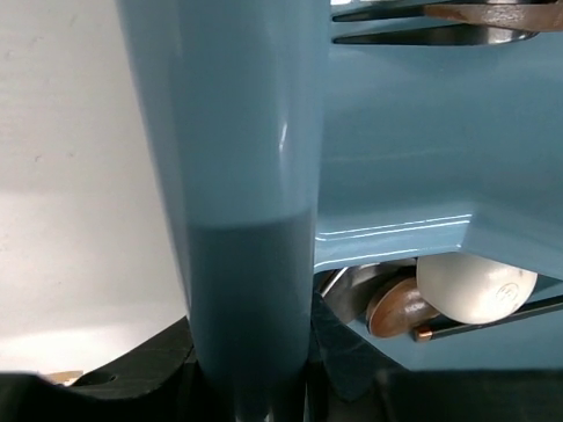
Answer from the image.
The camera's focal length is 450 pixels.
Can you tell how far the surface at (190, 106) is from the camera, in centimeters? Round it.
6 cm.
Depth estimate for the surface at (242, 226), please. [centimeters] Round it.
6 cm.
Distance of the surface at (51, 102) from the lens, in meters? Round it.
0.14 m.
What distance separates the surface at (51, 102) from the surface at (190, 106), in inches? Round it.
4 in.
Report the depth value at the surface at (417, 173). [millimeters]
146 mm.
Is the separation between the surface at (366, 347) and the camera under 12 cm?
Yep.
